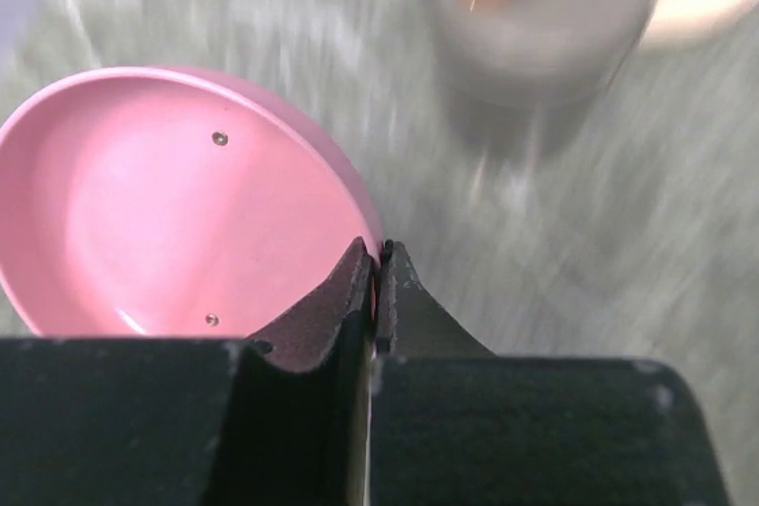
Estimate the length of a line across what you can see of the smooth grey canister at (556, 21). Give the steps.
True size ≈ 9.6 cm
Edge pixels: (436, 40), (652, 7)
Size in the image = √((652 − 436)² + (40 − 7)²) = 219 px
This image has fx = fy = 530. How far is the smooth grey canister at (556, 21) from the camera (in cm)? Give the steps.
Distance = focal length × true size ÷ size in the image = 530 × 9.6 ÷ 219 = 23.2 cm
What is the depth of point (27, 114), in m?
0.129
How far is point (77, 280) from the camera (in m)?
0.164
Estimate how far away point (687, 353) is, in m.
0.338
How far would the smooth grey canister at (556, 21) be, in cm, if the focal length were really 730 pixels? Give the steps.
Distance = focal length × true size ÷ size in the image = 730 × 9.6 ÷ 219 = 32.0 cm
